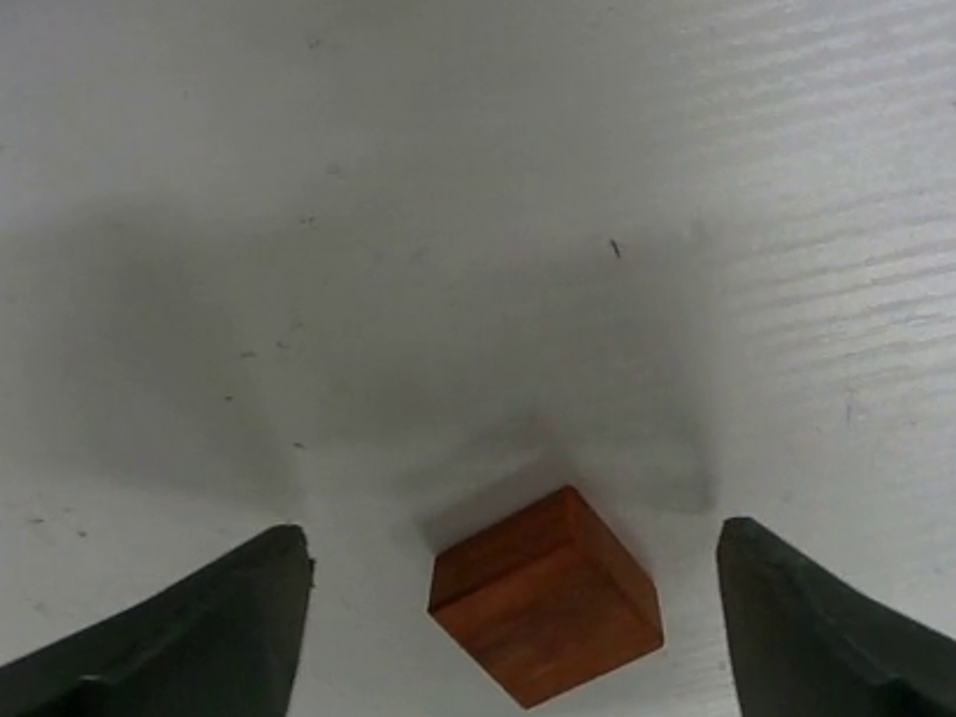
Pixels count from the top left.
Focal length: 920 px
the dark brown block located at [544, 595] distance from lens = 15 centimetres.
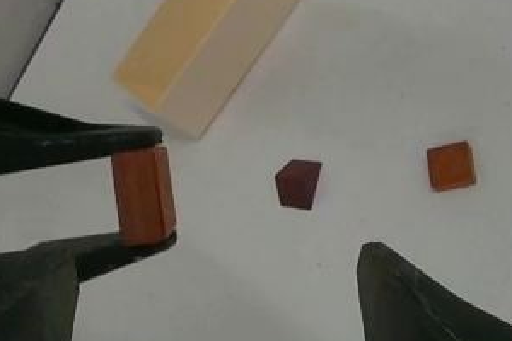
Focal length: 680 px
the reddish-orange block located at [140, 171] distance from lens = 22 centimetres.
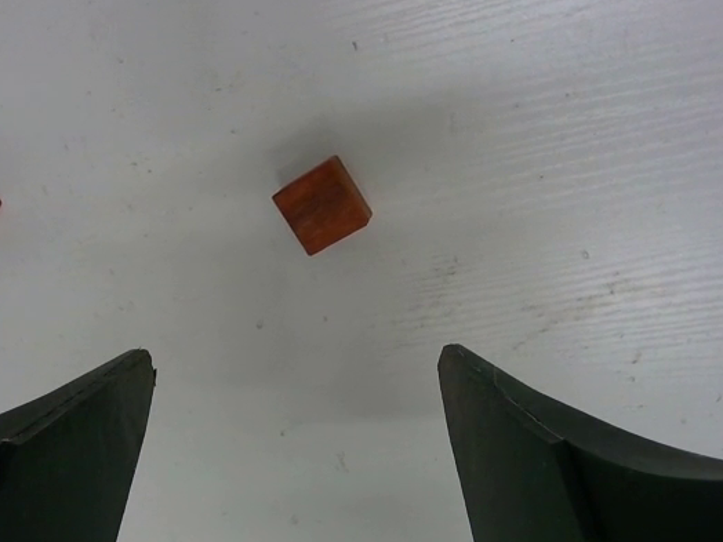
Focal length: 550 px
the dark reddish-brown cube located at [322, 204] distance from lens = 22 centimetres.
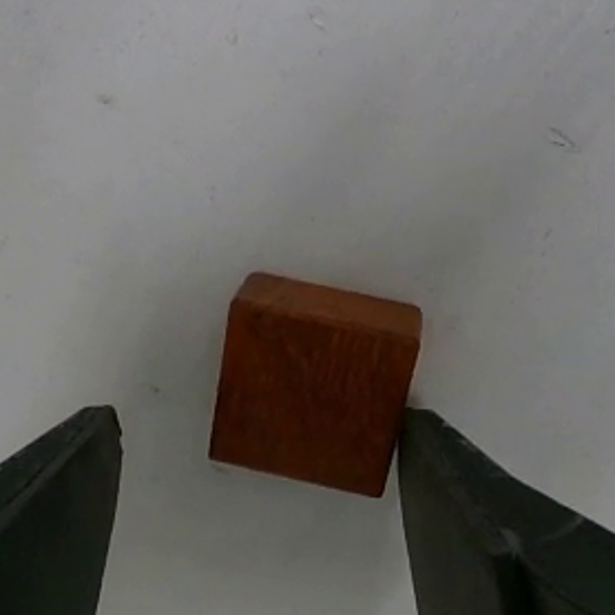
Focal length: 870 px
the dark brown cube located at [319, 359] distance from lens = 13 centimetres.
